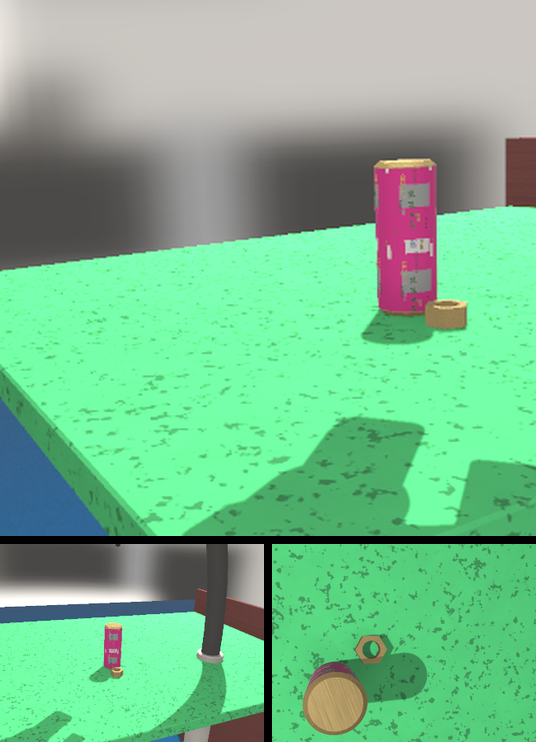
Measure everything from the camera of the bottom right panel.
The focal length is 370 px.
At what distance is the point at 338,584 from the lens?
0.438 m

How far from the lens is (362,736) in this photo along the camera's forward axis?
447 mm

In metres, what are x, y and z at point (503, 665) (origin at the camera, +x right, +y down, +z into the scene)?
(0.131, 0.029, 0.483)

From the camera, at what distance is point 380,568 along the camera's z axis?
0.448 metres

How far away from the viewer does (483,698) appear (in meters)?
0.477

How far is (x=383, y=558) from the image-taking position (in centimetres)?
44.8

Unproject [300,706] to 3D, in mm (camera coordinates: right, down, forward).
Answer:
(-120, 73, 432)

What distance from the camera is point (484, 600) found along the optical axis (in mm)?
476

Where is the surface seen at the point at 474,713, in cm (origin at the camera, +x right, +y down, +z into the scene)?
(9.1, 9.2, 47.5)

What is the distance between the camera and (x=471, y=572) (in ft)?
1.547

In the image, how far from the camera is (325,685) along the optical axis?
30.6 centimetres

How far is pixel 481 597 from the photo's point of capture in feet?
1.558
